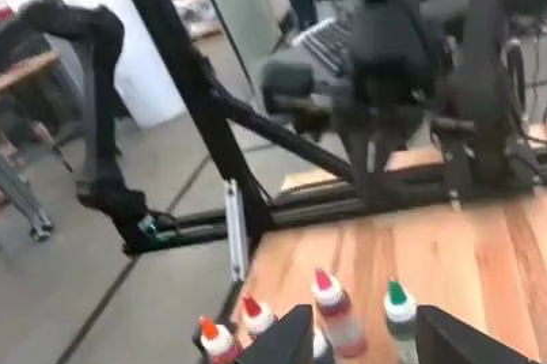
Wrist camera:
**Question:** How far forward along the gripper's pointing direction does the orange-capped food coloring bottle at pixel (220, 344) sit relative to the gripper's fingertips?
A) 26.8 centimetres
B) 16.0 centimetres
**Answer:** A

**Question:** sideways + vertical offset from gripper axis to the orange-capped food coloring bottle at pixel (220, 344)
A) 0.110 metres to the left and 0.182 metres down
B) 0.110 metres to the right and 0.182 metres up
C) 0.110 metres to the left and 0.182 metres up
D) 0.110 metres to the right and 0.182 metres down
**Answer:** A

